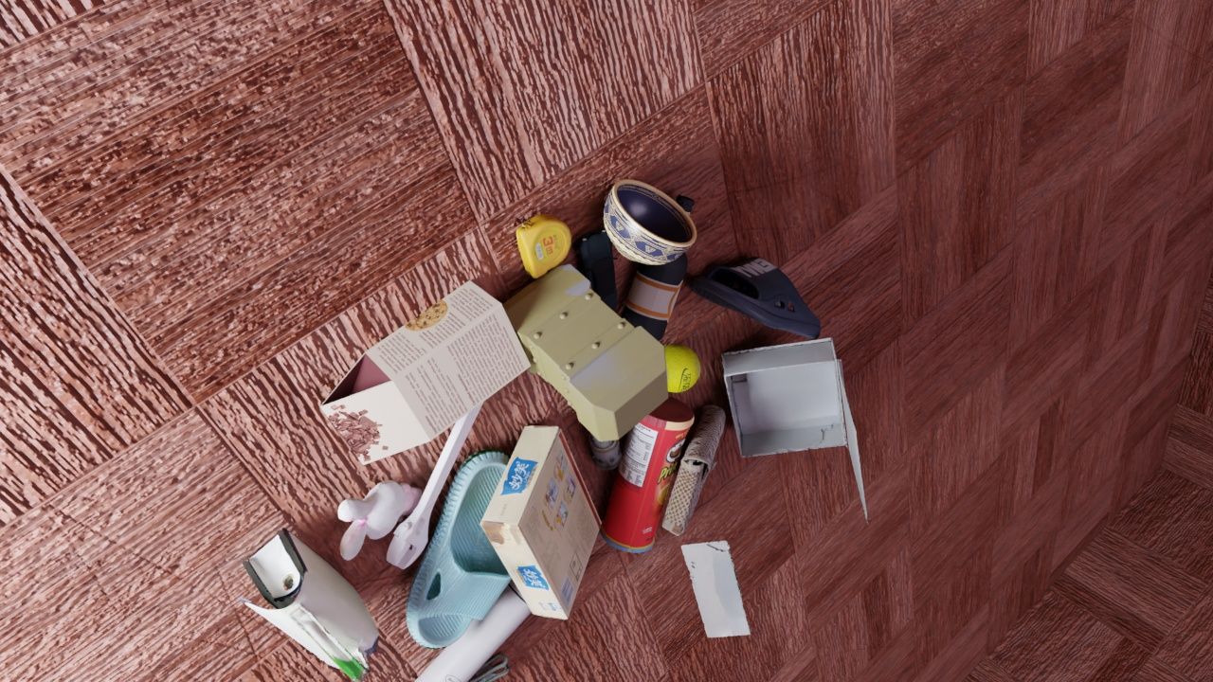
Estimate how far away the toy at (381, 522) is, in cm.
98.7
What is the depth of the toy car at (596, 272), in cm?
104.3
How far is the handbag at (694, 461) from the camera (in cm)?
124.8
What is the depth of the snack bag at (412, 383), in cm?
92.9
